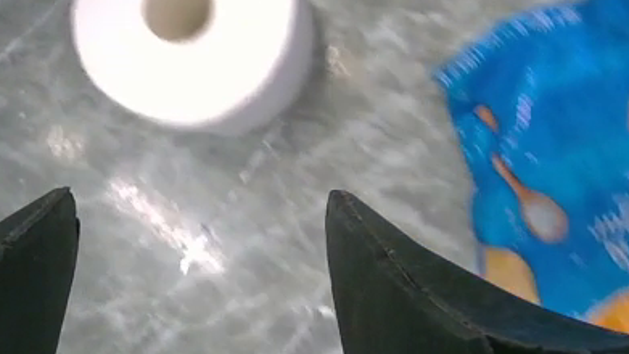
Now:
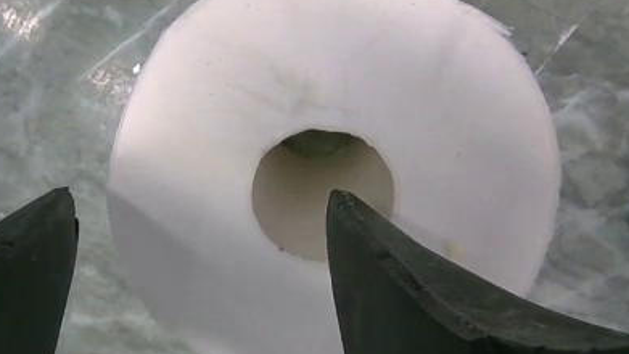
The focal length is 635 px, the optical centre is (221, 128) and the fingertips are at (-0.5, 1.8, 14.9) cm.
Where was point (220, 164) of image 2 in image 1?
out of view
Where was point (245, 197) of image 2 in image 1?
[137, 9]
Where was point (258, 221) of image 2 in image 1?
[144, 22]
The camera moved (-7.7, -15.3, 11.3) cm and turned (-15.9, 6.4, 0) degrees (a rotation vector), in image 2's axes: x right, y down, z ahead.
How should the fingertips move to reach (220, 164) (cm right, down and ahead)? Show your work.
In image 1: out of view, so can't triangulate
Depth by eye ≈ 15.2 cm
Right of the camera = (x - centre x) * depth / focal length = (220 - 221) * 15.2 / 635 = 0.0 cm
Down from the camera = (y - centre y) * depth / focal length = (164 - 128) * 15.2 / 635 = 0.9 cm
From the fingertips = (right, down, depth) - fingertips = (0.0, 0.9, 15.2) - (-0.5, 1.8, 14.9) = (0.5, -0.9, 0.3) cm
Between the fingers? maybe
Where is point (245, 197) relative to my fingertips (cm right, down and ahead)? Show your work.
In image 1: (137, 9)
Lens distortion: small
Corrected for the turn = (137, 9) rotated by (15.9, -6.4, 0) degrees = (51, -194)
Disparity in y = -194 - 197 = -391 px
Pixels from centre = -194 - 128 = -322 px
Depth = (focal length * move down - pixels from centre * move ahead) / disparity = (635 * (-15.3) - (-322) * 11.3) / (-391) = (-9715.5 - (-3638.6)) / (-391) = -6076.9 / (-391) = 15.5 cm
Right of the camera = (x - centre x) * depth / focal length = (245 - 221) * 15.5 / 635 = 0.6 cm
Down from the camera = (y - centre y) * depth / focal length = (197 - 128) * 15.5 / 635 = 1.7 cm
From the fingertips = (right, down, depth) - fingertips = (0.6, 1.7, 15.5) - (-0.5, 1.8, 14.9) = (1.1, -0.1, 0.6) cm
Between the fingers? maybe
